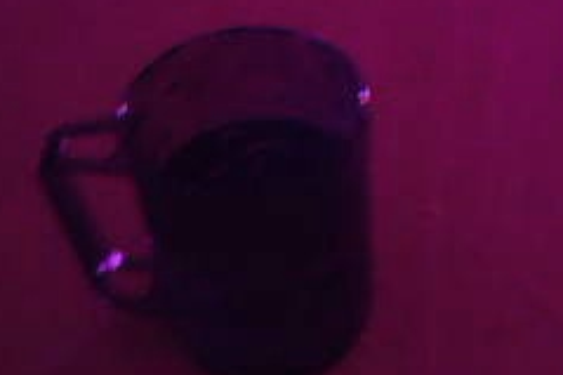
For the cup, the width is 105 mm.
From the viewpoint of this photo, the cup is 375 mm away.
